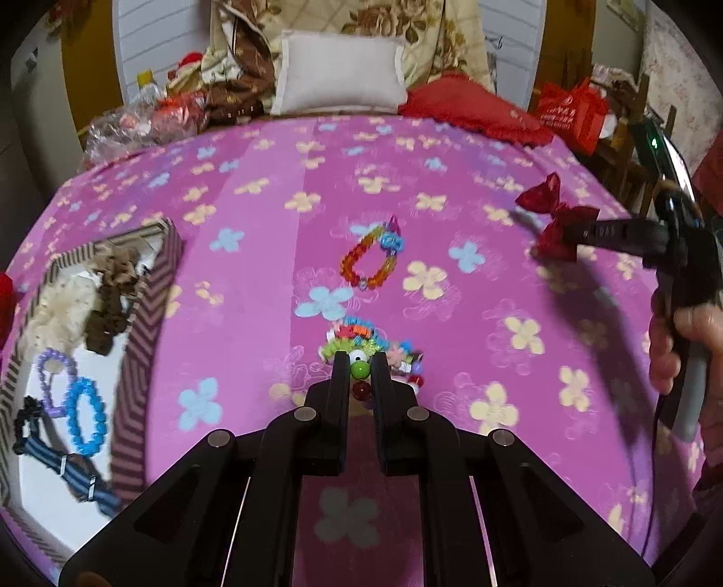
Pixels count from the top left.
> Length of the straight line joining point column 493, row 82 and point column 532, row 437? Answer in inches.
50.1 in
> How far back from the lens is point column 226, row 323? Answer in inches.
7.7 in
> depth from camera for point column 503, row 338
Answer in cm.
19.3 cm
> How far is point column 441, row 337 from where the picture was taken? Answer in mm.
194 mm
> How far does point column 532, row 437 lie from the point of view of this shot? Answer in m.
0.143 m
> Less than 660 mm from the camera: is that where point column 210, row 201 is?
yes
